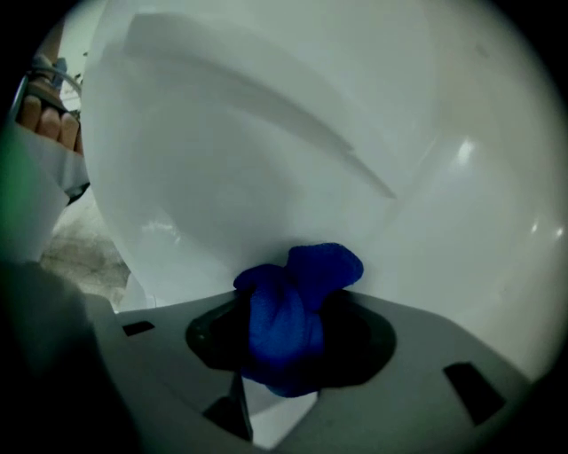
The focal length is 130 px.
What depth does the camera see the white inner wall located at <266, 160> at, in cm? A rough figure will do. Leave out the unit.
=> 8
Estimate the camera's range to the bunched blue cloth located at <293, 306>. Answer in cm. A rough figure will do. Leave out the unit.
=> 8
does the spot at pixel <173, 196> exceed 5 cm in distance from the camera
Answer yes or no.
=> yes
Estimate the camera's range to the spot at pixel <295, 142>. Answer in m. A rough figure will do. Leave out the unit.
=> 0.08
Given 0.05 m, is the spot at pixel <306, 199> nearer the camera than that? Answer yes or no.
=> no
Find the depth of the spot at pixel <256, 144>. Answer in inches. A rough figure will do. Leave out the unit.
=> 3
